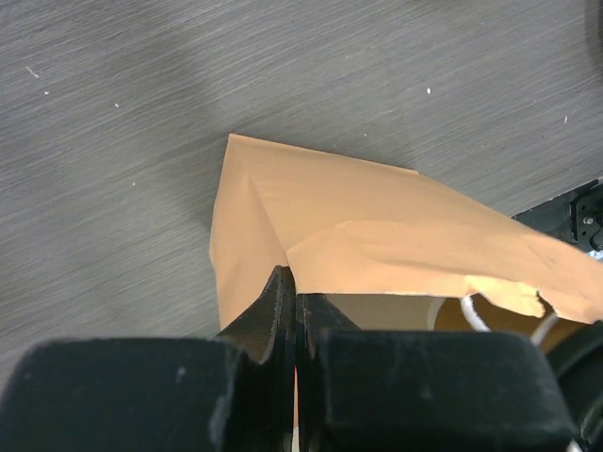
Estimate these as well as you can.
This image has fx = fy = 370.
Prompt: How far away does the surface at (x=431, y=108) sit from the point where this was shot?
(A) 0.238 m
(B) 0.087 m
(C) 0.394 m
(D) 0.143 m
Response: C

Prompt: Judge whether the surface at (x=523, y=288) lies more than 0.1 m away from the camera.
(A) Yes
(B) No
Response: A

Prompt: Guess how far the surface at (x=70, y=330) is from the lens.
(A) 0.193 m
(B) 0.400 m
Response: B

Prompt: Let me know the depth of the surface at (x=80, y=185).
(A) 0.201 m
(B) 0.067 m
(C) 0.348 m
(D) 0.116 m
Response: C

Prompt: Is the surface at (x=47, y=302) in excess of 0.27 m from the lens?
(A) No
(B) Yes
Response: B

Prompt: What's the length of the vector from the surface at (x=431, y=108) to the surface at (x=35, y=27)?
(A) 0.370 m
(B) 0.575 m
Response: A

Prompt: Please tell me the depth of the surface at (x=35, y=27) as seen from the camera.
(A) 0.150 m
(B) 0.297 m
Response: B

